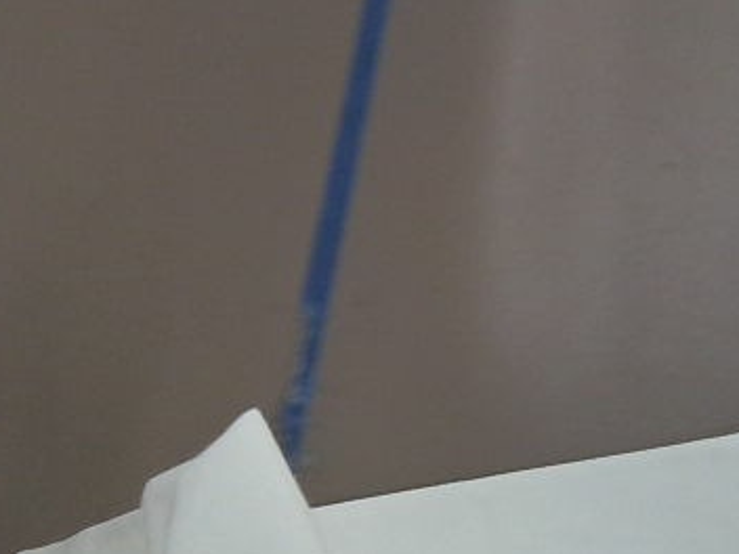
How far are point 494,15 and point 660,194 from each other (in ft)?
0.321

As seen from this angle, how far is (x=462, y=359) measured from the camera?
332 millimetres

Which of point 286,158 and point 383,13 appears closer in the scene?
point 286,158

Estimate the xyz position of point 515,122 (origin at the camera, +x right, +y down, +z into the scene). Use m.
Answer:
(0.055, -0.058, 0.379)

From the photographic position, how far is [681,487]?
322 millimetres

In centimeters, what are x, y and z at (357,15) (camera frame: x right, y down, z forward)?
(-0.5, -10.2, 39.2)

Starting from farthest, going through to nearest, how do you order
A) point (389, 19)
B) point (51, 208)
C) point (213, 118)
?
point (389, 19)
point (213, 118)
point (51, 208)

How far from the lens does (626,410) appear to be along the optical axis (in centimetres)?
33.2

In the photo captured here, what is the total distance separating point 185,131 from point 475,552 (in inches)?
7.10

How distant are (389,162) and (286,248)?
2.08 inches

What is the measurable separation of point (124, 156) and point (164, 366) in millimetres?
81

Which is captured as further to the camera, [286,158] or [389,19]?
[389,19]

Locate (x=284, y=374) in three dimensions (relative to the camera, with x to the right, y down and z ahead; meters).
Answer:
(-0.028, 0.032, 0.322)

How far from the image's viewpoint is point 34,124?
0.351 meters

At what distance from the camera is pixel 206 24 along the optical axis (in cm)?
38.0

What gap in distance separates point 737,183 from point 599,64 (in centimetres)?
7.1

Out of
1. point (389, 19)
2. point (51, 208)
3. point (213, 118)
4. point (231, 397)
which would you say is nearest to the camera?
point (231, 397)

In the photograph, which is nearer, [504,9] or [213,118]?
[213,118]

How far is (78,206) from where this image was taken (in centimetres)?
33.9

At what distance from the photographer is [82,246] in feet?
1.091

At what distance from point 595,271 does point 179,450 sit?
6.30 inches

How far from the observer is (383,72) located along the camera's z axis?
381mm

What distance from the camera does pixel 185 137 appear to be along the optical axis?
1.171ft
